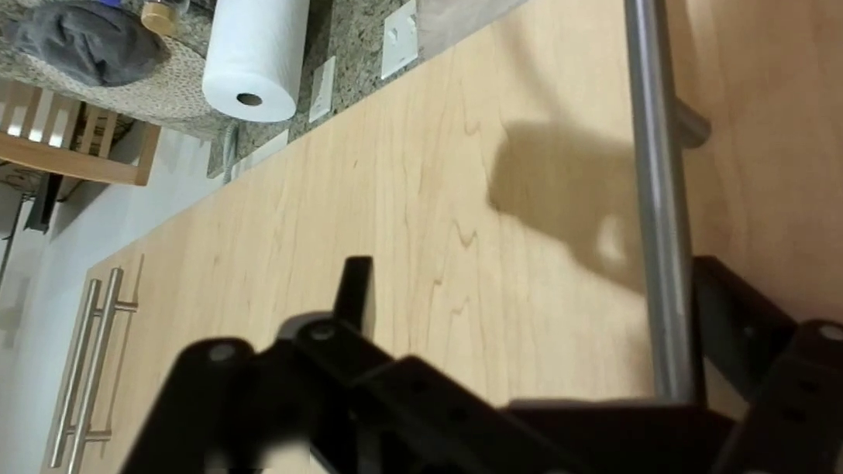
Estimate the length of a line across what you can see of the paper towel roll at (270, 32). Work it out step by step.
Actual span ≈ 15.1 cm
Edges: (212, 25), (304, 36)
Span in the image = sqrt((304 - 212)^2 + (36 - 25)^2) = 93 px
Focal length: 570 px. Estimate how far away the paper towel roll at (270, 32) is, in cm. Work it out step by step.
Depth = focal length * actual span / span in the image = 570 * 15.1 / 93 = 92.5 cm
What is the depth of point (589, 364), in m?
0.174
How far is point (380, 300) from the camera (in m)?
0.267
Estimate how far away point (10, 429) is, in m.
2.993
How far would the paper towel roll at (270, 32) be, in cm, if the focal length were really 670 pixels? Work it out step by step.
Depth = focal length * actual span / span in the image = 670 * 15.1 / 93 = 108.8 cm
